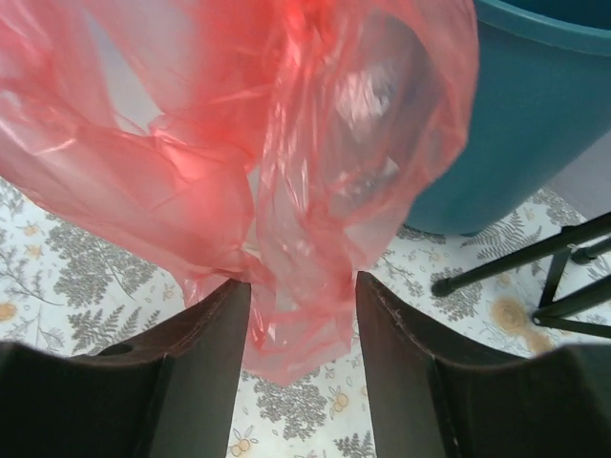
- how far away is the black tripod at [550, 315] from the camera in this shot
- 36.6 cm
- Which direction and how far sideways to align the fingertips with the black tripod at [550, 315]?
- 24.2 cm right
